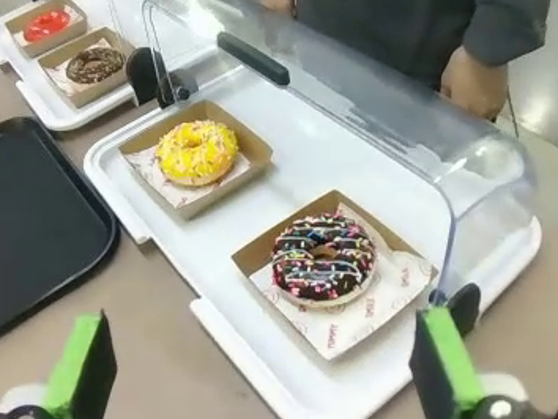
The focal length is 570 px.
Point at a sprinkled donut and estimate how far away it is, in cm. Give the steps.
Location: (325, 254)
Endpoints: (271, 259), (374, 259)
Size in the image = 374 − 271 = 103 px
Physical size ≈ 9.1 cm
Depth = focal length × physical size / size in the image = 570 × 9.1 / 103 = 50.4 cm
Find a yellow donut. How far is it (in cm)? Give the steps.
Location: (196, 155)
Endpoints: (159, 160), (236, 147)
Size in the image = √((236 − 159)² + (160 − 147)²) = 78 px
Physical size ≈ 8.9 cm
Depth = focal length × physical size / size in the image = 570 × 8.9 / 78 = 65.0 cm
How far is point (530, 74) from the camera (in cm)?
198.6
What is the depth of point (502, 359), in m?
0.42
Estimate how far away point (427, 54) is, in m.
0.73
